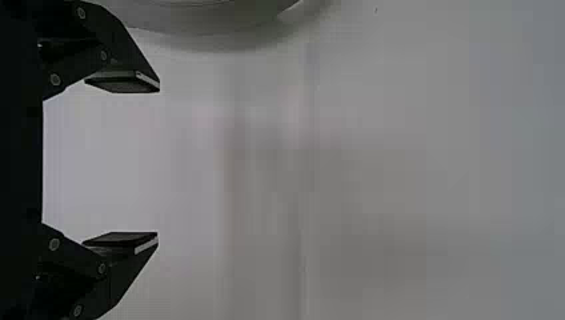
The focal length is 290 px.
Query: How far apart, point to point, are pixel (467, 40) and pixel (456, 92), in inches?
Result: They're about 2.0 inches apart.
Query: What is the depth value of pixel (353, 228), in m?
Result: Pixel (353, 228) sits about 0.250 metres away.
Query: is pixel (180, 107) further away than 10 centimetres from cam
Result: Yes.
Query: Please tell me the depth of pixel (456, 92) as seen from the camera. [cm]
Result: That's 26.1 centimetres.
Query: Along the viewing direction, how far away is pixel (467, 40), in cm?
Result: Around 26.3 centimetres.
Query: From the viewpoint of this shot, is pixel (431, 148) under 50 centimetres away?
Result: Yes.
